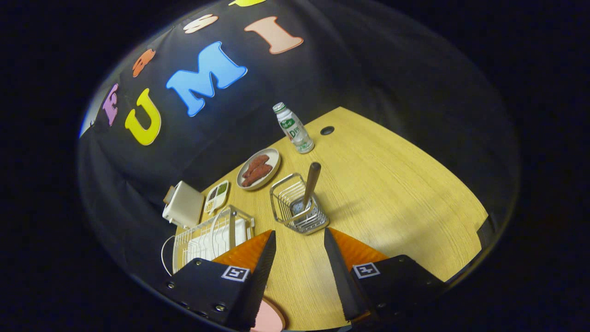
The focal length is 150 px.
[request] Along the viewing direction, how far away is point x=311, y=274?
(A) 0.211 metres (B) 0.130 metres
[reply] (A) 0.211 metres
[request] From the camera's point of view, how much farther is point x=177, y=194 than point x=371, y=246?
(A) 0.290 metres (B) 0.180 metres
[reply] (A) 0.290 metres
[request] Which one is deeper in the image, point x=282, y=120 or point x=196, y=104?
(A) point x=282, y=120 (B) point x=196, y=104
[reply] (B) point x=196, y=104
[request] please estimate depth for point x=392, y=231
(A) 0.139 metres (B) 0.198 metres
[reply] (B) 0.198 metres
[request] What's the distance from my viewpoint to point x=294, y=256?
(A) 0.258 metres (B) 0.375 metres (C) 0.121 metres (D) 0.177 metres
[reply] (A) 0.258 metres
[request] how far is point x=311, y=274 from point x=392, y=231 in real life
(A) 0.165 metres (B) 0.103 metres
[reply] (A) 0.165 metres
